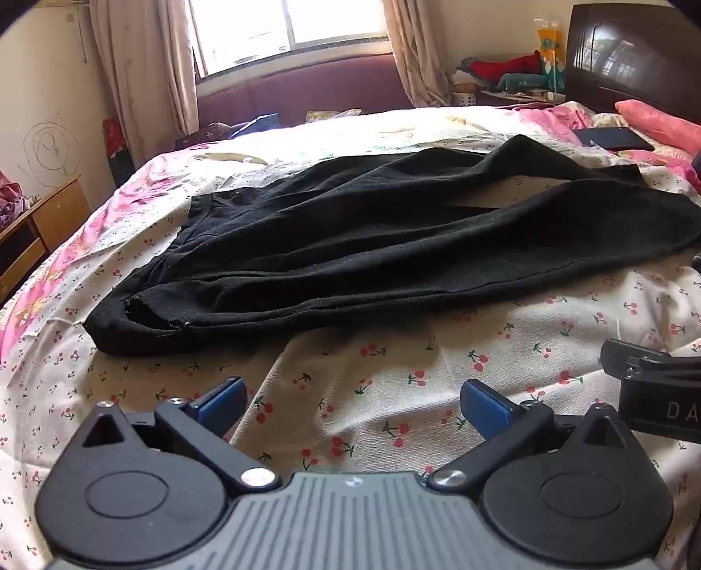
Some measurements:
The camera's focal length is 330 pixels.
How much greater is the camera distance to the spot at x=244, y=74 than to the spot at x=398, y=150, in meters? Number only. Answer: 1.146
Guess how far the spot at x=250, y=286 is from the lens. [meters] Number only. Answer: 0.273
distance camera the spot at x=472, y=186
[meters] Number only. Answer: 0.382
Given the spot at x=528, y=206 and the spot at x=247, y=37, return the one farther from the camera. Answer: spot at x=247, y=37
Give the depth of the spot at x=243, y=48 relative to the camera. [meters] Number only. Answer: 1.749
